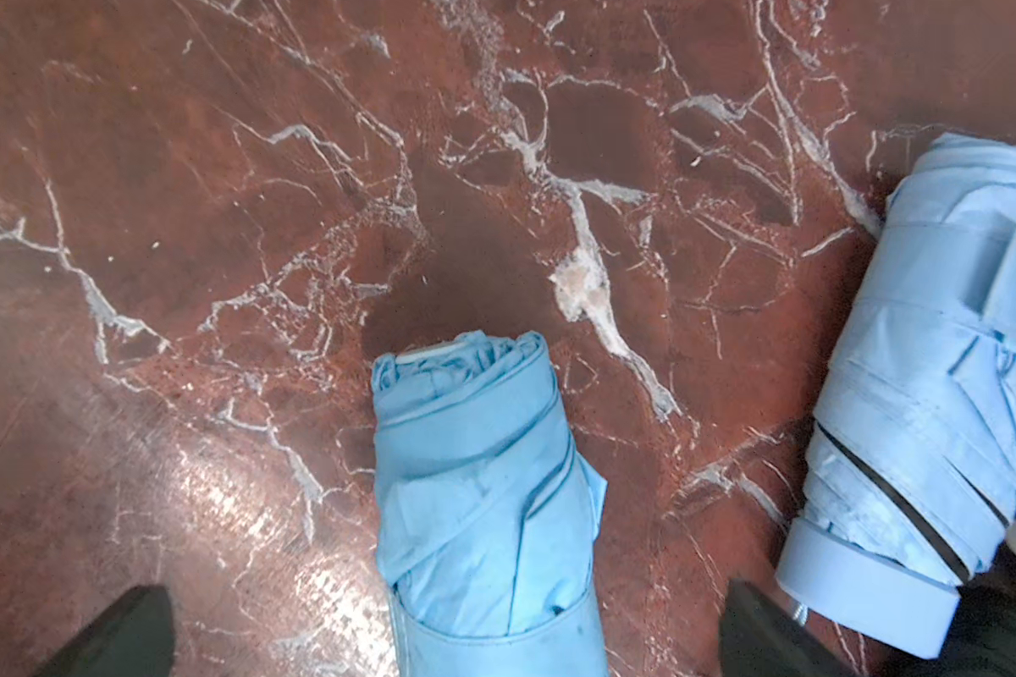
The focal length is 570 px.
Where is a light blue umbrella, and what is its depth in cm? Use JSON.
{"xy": [488, 491], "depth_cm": 15.0}
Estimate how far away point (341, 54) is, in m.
0.206
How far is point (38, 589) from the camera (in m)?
0.192
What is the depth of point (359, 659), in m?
0.198
